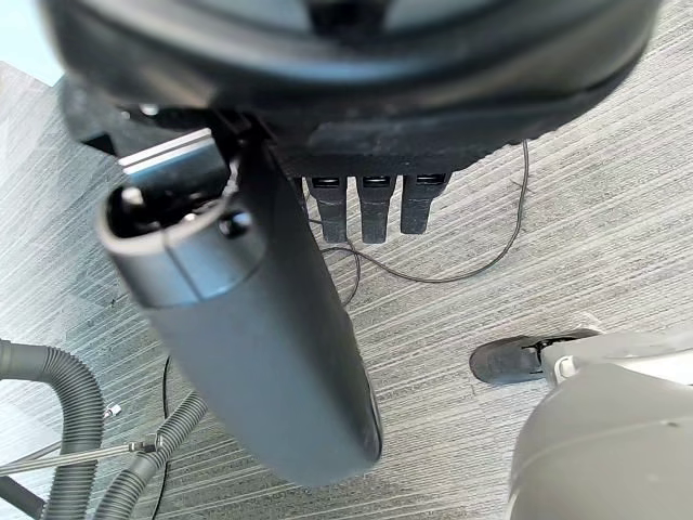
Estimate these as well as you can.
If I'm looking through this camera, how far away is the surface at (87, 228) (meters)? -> Maybe 1.140 meters.
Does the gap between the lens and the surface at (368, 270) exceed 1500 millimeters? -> no
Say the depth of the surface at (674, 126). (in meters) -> The depth is 0.491 meters.
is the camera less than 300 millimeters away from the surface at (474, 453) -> no
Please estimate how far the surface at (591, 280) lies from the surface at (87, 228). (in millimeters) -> It's about 1458 millimeters.
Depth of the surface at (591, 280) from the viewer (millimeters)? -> Somewhere near 506 millimeters.
